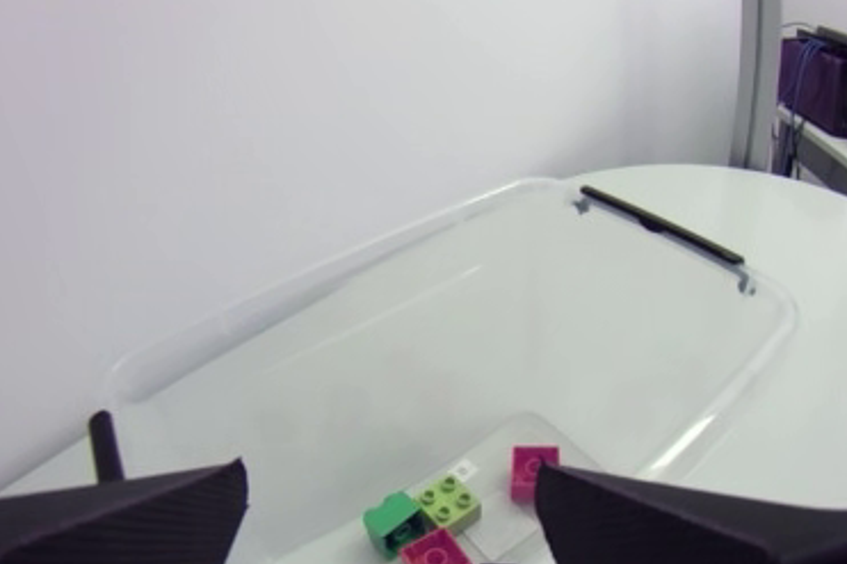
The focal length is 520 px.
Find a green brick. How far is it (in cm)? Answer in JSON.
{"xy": [398, 526], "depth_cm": 29.7}
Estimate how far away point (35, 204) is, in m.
0.342
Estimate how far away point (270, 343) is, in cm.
25.5
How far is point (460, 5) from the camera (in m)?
0.504
